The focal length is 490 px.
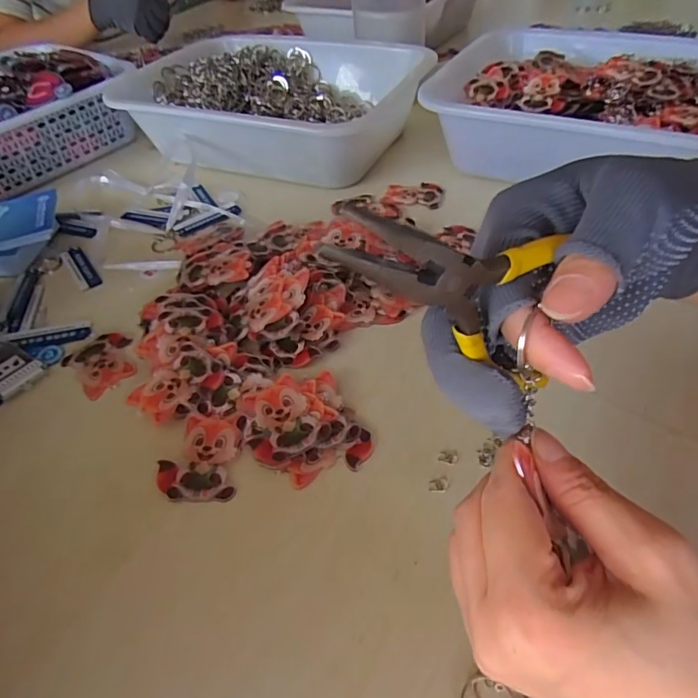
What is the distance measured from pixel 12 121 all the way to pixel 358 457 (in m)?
0.532

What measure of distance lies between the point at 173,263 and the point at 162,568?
288mm

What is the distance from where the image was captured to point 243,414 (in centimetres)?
33.1

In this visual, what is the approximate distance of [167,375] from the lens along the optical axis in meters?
0.357

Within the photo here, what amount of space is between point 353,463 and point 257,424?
0.069 m

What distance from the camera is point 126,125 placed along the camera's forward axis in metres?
0.657

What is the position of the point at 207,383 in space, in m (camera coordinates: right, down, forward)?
(-0.098, 0.025, 0.347)

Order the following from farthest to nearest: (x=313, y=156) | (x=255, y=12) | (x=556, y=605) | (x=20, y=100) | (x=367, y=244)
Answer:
(x=255, y=12), (x=20, y=100), (x=313, y=156), (x=367, y=244), (x=556, y=605)

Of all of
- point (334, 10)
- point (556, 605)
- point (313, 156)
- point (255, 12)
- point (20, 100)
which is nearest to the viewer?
point (556, 605)

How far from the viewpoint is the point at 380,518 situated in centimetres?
28.0

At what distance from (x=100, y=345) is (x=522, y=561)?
14.56 inches

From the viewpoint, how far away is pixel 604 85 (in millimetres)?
502

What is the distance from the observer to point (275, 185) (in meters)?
0.569

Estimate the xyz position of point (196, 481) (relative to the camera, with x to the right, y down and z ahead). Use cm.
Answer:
(-9.4, 8.3, 30.6)

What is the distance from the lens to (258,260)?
0.446 metres

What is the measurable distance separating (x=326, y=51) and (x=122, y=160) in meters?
0.305

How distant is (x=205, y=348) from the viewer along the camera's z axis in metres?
0.369

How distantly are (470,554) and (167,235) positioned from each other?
17.86 inches

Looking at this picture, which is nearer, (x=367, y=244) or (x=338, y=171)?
(x=367, y=244)

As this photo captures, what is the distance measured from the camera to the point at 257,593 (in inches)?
10.20

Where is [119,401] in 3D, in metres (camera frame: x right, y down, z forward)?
(-0.164, 0.039, 0.361)

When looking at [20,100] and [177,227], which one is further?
[20,100]

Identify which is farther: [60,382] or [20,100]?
[20,100]
